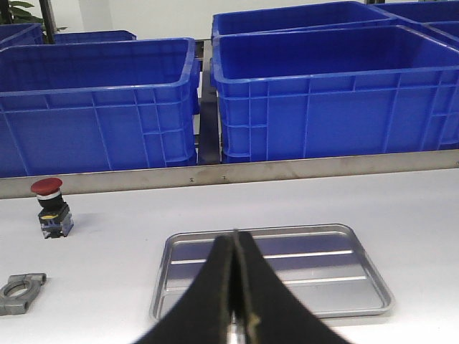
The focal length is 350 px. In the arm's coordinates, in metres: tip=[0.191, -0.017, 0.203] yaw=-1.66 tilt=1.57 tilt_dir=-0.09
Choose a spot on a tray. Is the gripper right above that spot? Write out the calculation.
Tray: at (358, 268)
Where the gripper would land: below the image
Gap right in the image ≈ 0.133 m
Gap up in the image ≈ 0.236 m
Image right, in the arm's axes = (cos(yaw), sin(yaw)) = (cos(-1.66), sin(-1.66)) = (-0.089, -0.996)
Image up, in the arm's axes = (-sin(yaw), cos(yaw)) = (0.996, -0.089)
Move = gap right × image right + gap up × image up = 0.133 × (-0.089, -0.996) + 0.236 × (0.996, -0.089) = (0.223, -0.153) m
New position = tip + move = (0.191, -0.017) + (0.223, -0.153) = (0.414, -0.170) m
Distance to move = √(0.223² + (-0.153)²) = 0.270 m
Lined up (within 0.02 m)? 0.270 ≥ 0.02, so no
